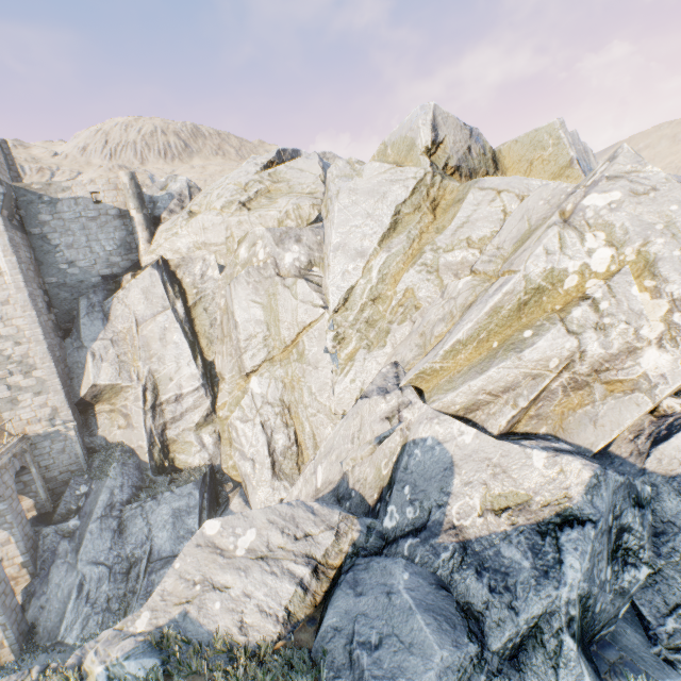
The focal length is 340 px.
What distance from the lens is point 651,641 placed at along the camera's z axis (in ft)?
16.3

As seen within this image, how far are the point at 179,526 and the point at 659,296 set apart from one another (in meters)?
20.3

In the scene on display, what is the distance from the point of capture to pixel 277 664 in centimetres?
516

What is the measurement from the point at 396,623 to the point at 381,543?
73.4 inches

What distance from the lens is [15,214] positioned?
19875 mm

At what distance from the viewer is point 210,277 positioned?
854 inches

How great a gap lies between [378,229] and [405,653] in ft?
44.8

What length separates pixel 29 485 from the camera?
63.4ft

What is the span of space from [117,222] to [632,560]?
28.2 m

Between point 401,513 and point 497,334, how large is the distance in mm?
4794

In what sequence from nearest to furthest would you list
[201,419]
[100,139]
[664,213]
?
[664,213] → [201,419] → [100,139]

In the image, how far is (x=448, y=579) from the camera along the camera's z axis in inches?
214

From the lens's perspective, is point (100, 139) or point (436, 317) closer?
point (436, 317)

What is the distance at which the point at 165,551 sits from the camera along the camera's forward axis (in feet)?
54.4

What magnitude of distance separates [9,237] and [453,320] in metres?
23.1

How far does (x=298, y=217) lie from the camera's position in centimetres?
1995

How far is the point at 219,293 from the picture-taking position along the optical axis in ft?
69.7

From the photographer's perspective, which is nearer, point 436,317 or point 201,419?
point 436,317

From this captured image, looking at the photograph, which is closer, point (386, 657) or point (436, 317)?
point (386, 657)

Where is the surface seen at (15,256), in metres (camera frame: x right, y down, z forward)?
(-17.59, -4.52, 18.42)

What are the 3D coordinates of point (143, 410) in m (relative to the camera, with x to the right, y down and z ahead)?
(-11.55, 4.08, 19.92)

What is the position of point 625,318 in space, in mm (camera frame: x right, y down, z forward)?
(5378, -412, 6434)

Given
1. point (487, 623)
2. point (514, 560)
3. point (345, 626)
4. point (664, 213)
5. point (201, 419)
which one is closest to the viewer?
point (487, 623)
